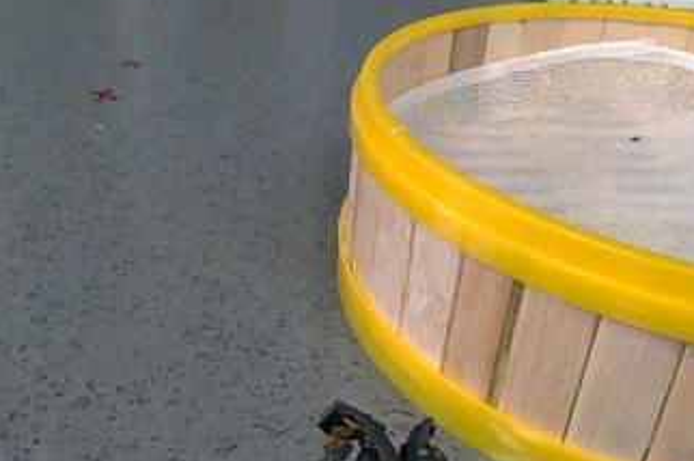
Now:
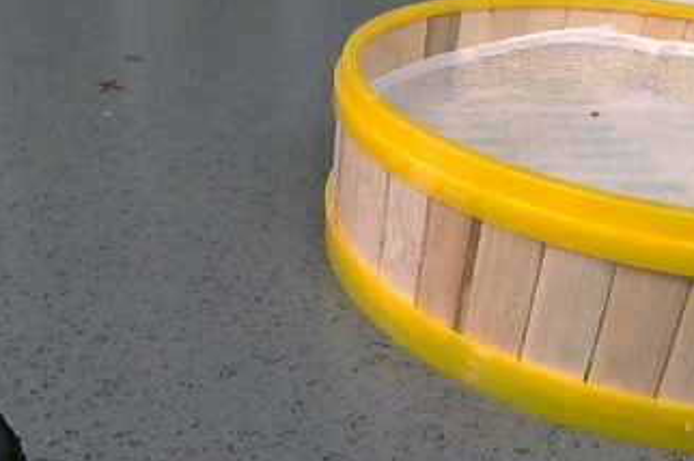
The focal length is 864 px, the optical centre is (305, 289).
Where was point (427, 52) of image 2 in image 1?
[452, 68]
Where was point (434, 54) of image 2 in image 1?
[459, 70]
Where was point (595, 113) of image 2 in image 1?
[636, 137]
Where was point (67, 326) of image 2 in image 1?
[45, 385]
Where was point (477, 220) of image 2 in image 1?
[519, 283]
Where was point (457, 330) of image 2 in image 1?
[491, 403]
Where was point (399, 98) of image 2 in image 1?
[421, 119]
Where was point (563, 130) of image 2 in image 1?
[601, 157]
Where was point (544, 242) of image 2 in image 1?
[599, 314]
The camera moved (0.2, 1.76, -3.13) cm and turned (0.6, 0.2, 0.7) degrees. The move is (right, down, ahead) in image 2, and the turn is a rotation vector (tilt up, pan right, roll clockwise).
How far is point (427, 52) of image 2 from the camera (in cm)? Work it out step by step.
In image 1: (452, 68)
Lens distortion: small
Without the rotation = (452, 68) rotated by (-0.6, -0.2, -0.7) degrees = (446, 76)
Disparity in y = 76 − 52 = 24 px
Pixels from centre = 76 − 289 = -213 px
Depth = (focal length × move down − pixels from centre × move ahead) ÷ disparity = (864 × 1.76 − (-213) × (-3.13)) ÷ 24 = (1520.64 − 666.69) ÷ 24 = 853.95 ÷ 24 = 35.6 cm
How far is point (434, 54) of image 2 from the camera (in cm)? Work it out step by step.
In image 1: (459, 70)
Lens distortion: small
Without the rotation = (459, 70) rotated by (-0.6, -0.2, -0.7) degrees = (453, 78)
Disparity in y = 78 − 54 = 24 px
Pixels from centre = 78 − 289 = -211 px
Depth = (focal length × move down − pixels from centre × move ahead) ÷ disparity = (864 × 1.76 − (-211) × (-3.13)) ÷ 24 = (1520.64 − 660.43) ÷ 24 = 860.21 ÷ 24 = 35.8 cm
